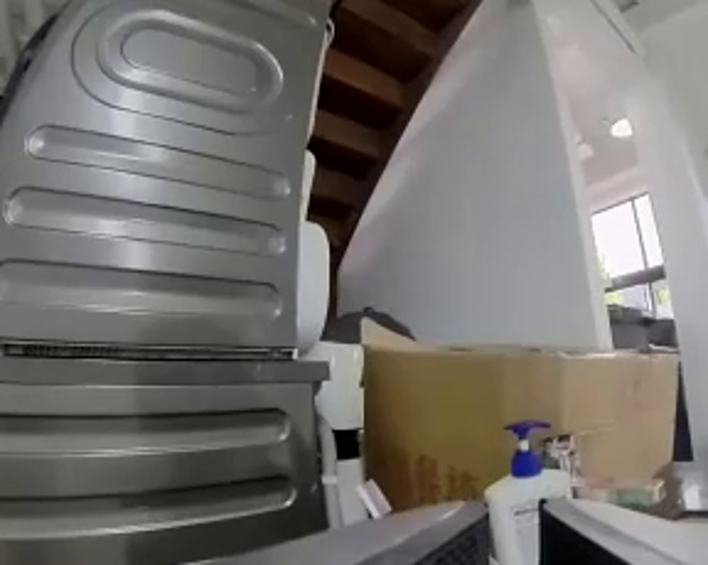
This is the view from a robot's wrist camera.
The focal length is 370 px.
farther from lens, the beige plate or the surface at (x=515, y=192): not in frame
Distance (the surface at (x=515, y=74), the pump bottle seen at (x=517, y=526)): 1.638 meters
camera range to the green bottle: not in frame
